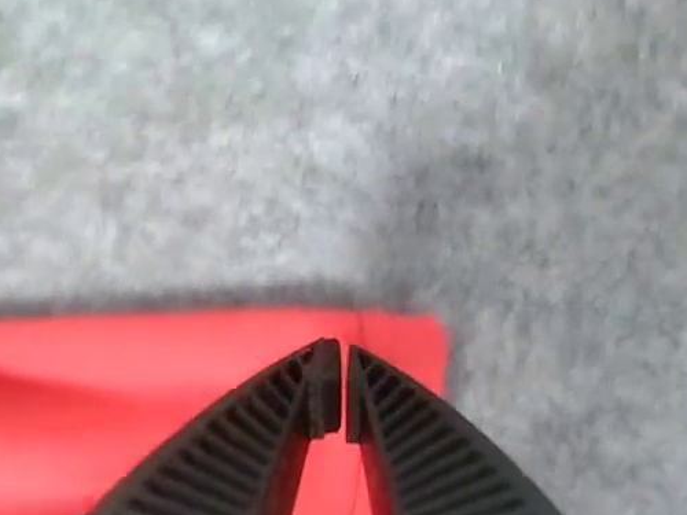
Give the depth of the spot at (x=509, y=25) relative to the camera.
The spot at (x=509, y=25) sits about 137 mm away.

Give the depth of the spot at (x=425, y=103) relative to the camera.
The spot at (x=425, y=103) sits about 141 mm away.

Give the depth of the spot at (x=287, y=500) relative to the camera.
The spot at (x=287, y=500) sits about 107 mm away.

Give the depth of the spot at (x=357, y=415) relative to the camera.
The spot at (x=357, y=415) sits about 118 mm away.

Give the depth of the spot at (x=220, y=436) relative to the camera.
The spot at (x=220, y=436) sits about 103 mm away.

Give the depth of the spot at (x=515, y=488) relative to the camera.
The spot at (x=515, y=488) sits about 88 mm away.

